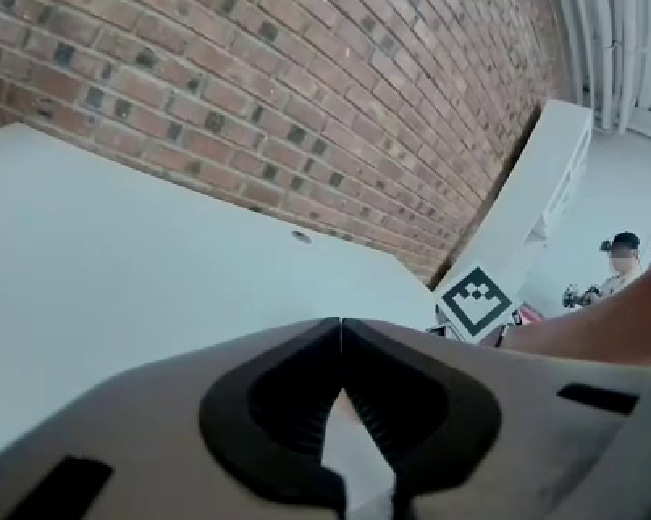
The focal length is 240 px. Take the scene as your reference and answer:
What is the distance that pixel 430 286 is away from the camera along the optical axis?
1.446 meters

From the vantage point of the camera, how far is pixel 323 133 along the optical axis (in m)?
0.588

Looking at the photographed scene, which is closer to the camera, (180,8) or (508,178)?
(180,8)

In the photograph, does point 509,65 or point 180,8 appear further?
point 509,65

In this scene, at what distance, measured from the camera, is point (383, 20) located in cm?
43.3

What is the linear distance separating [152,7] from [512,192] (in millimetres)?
1582

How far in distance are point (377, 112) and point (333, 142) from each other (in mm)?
167

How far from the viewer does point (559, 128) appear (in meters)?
0.845

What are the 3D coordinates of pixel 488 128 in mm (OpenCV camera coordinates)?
(752, -570, 865)

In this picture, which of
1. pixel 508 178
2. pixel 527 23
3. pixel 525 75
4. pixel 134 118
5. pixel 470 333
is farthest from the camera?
pixel 508 178

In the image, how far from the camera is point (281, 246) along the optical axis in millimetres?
571

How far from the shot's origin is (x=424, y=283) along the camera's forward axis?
140.3cm

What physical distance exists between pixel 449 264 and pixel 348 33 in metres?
1.348

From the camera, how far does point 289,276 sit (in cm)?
48.7

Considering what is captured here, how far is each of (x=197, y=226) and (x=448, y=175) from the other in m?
0.957

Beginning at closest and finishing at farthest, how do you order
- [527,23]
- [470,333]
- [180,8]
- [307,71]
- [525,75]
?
[470,333] → [180,8] → [307,71] → [527,23] → [525,75]

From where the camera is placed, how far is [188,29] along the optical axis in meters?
0.315

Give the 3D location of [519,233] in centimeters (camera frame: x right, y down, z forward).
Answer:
(98.2, -9.1, 103.7)

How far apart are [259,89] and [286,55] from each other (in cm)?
10.3

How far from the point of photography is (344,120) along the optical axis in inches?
23.16

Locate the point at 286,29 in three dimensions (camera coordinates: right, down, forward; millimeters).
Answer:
(-96, -498, 385)

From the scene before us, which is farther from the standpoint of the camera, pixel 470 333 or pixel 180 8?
pixel 180 8

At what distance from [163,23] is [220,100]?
0.205m
